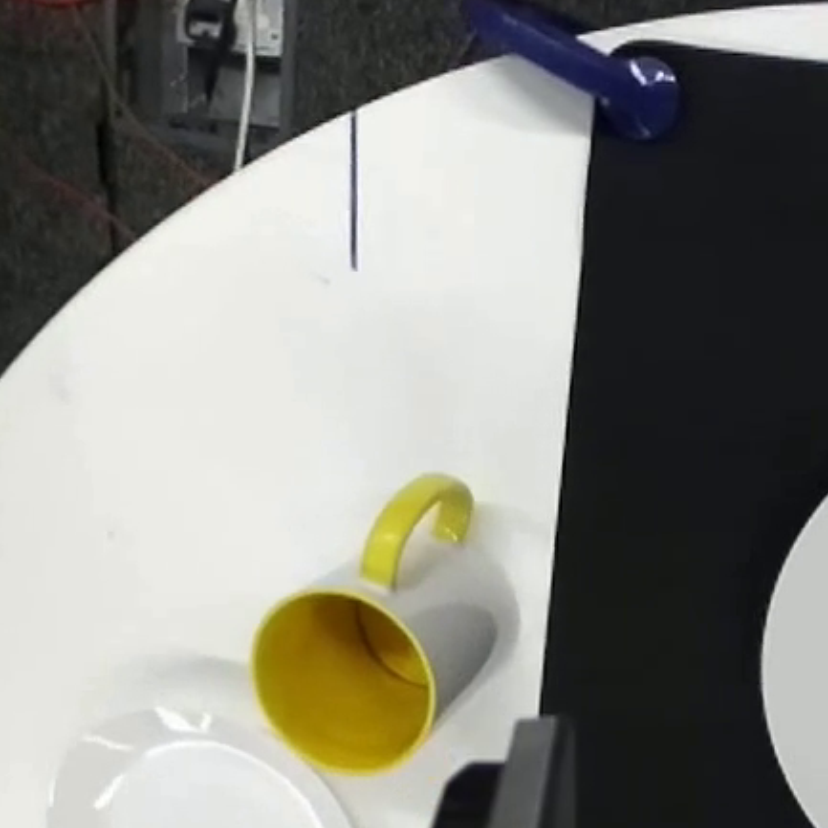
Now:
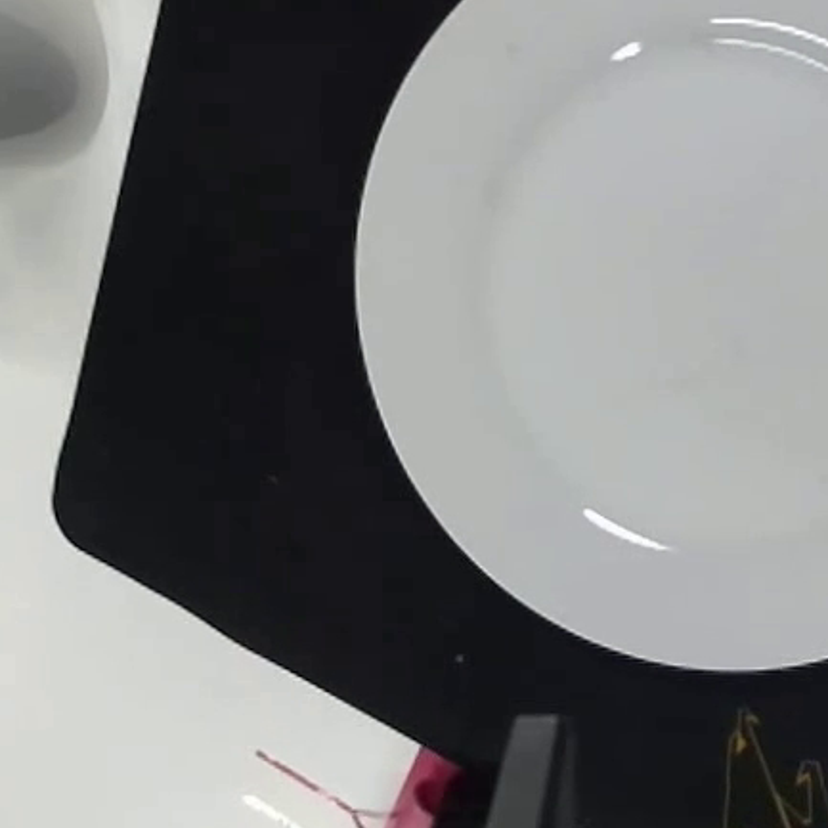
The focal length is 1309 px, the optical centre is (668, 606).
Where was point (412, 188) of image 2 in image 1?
[798, 645]
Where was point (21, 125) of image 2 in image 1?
[474, 672]
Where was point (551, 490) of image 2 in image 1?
out of view
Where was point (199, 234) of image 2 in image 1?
[613, 705]
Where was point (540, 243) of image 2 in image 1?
out of view
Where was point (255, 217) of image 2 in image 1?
[657, 682]
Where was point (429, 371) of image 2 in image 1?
out of view
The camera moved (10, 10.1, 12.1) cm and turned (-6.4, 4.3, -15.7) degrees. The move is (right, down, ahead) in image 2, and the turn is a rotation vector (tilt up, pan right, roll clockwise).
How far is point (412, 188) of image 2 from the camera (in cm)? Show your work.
Match in image 1: (798, 645)
Lens distortion: small
Corrected for the turn = (798, 645) rotated by (6.4, -4.3, 15.7) degrees = (705, 521)
Shift in y = 521 - 188 = 333 px
Pixels from centre = 521 - 606 = -85 px
Depth = (focal length * move down - pixels from centre * move ahead) / shift = (1309 * 10.1 - (-85) * 12.1) / 333 = (13220.9 - (-1028.5)) / 333 = 14249.4 / 333 = 42.8 cm
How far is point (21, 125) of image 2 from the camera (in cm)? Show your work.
Match in image 1: (474, 672)
Lens distortion: small
Corrected for the turn = (474, 672) rotated by (6.4, -4.3, 15.7) degrees = (382, 458)
Shift in x = 382 - 21 = 361 px
Pixels from centre = 382 - 668 = -286 px
Depth = (focal length * move right - pixels from centre * move ahead) / shift = (1309 * 10 - (-286) * 12.1) / 361 = (13090 - (-3460.6)) / 361 = 16550.6 / 361 = 45.8 cm
